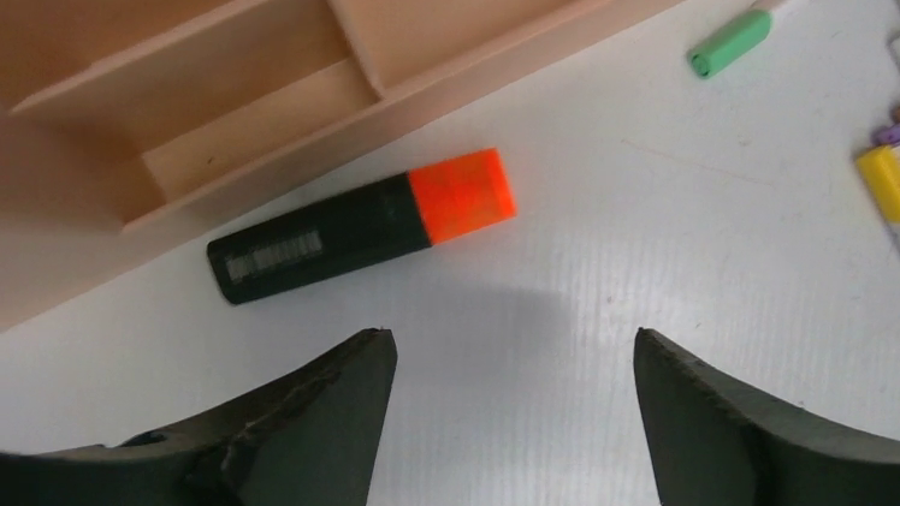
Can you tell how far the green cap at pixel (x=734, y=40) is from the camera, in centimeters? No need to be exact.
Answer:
19 centimeters
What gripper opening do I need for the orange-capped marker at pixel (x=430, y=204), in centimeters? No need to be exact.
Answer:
3 centimeters
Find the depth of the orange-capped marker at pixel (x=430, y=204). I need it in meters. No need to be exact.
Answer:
0.18 meters
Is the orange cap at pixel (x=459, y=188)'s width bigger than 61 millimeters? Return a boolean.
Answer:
false
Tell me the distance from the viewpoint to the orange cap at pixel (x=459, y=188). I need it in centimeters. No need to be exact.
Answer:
18 centimeters
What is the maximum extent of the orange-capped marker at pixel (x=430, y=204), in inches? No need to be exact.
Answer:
4 inches
